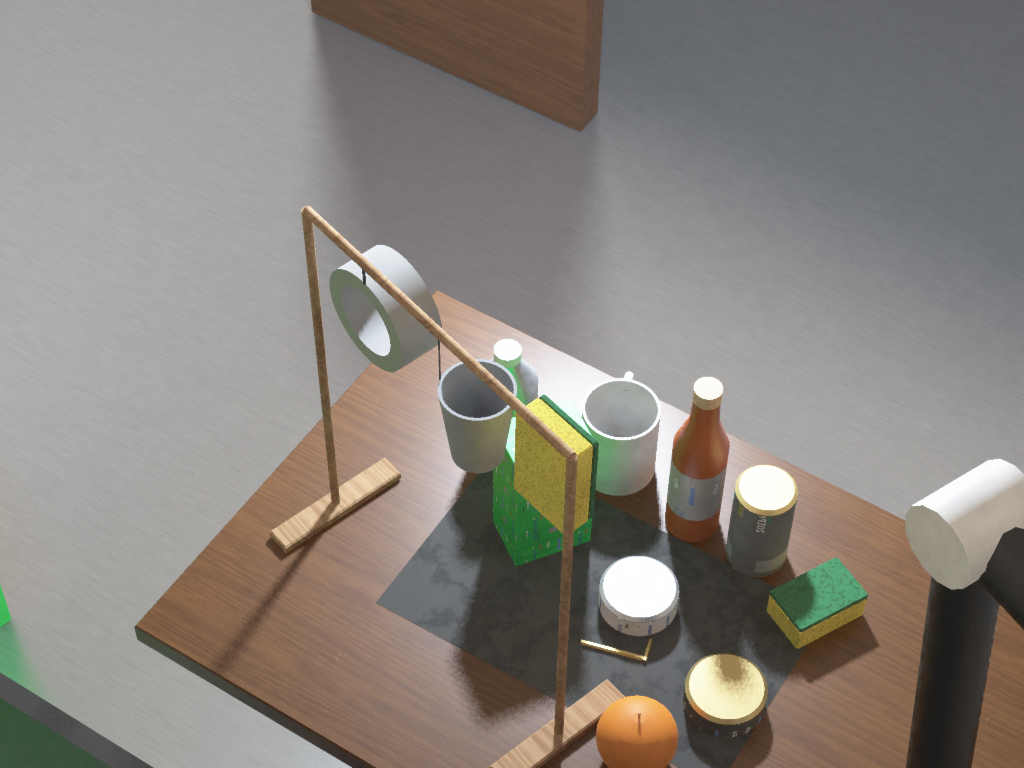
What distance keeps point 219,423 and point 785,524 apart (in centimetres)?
147.1

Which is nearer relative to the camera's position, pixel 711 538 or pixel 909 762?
pixel 909 762

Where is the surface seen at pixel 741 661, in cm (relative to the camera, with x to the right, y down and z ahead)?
(23.7, 28.7, 212.2)

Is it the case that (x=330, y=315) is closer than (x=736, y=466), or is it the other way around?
(x=736, y=466)

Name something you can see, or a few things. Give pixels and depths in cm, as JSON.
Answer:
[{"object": "hex key", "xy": [621, 652], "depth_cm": 216.3}, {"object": "sponge", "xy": [550, 465], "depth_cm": 177.8}]

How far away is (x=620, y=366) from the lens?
349.5 centimetres

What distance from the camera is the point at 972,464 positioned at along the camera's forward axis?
3.367m

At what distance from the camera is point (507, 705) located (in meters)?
2.128

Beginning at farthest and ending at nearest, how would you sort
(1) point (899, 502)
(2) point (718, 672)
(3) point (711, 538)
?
(1) point (899, 502)
(3) point (711, 538)
(2) point (718, 672)

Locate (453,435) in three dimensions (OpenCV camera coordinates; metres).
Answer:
(-0.054, 0.047, 1.882)

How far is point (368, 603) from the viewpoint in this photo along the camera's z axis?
2206mm

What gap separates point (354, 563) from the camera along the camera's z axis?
223.9cm

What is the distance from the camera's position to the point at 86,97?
3.908 meters

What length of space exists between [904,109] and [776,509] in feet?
6.364

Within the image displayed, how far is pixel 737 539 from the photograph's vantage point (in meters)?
2.194

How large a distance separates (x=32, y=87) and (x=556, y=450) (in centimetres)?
245.1

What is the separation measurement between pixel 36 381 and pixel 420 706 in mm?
1552

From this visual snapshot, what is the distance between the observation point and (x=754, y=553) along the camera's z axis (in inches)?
86.34
